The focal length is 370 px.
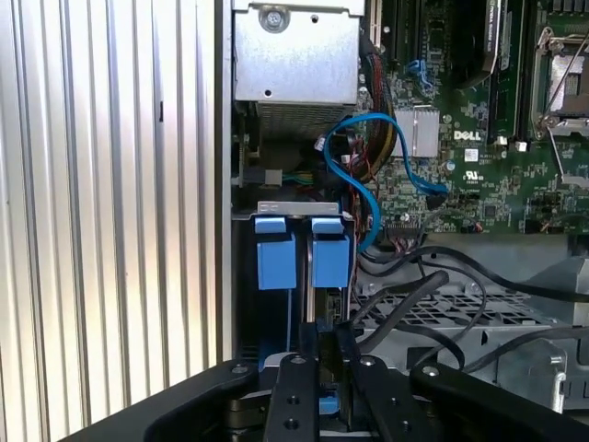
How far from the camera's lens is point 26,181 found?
32.5 centimetres

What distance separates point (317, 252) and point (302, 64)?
9.7 cm

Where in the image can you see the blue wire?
[329,152]

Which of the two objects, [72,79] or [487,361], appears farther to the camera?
[72,79]

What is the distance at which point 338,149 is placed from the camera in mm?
299

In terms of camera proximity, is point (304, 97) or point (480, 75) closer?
point (304, 97)

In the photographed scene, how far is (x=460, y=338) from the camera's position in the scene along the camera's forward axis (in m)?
0.274

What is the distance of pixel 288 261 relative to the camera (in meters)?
0.201

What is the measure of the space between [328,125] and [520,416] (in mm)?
198

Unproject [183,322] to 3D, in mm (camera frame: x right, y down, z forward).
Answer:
(-106, 93, 351)

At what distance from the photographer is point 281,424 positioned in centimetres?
7.8

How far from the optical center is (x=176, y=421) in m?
0.085

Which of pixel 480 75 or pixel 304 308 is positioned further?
pixel 480 75

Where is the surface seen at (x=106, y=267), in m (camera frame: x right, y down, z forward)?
(-0.176, 0.039, 0.339)

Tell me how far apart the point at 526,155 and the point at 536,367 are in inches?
8.13

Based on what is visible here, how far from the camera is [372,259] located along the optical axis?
0.341 metres

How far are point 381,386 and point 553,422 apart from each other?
0.123 ft

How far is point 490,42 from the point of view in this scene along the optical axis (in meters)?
0.264

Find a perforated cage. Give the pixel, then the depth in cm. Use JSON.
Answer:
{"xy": [451, 304], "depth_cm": 32.9}
